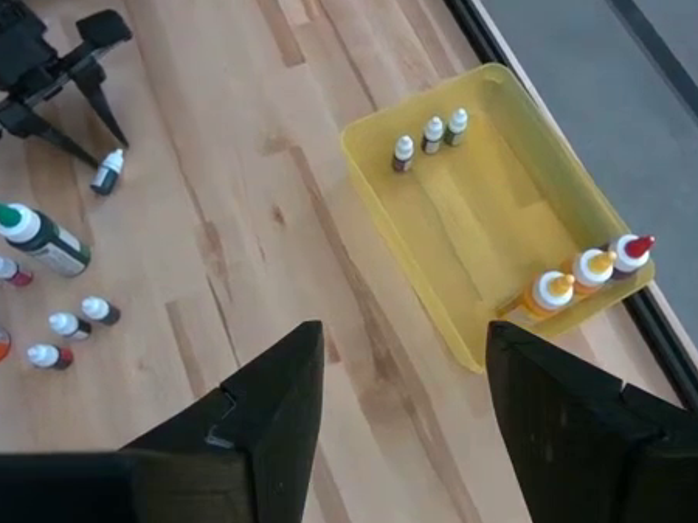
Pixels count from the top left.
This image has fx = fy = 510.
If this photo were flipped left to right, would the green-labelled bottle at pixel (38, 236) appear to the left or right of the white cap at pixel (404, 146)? right
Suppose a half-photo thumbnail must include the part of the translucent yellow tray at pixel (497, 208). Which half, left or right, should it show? right
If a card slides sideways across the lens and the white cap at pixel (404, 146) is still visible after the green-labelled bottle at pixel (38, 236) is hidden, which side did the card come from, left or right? left
